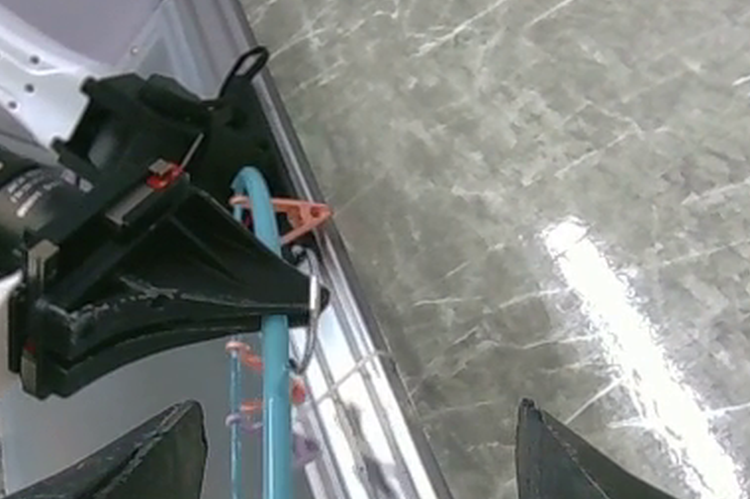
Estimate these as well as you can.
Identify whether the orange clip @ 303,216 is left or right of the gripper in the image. left
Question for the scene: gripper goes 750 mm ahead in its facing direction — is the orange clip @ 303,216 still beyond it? no
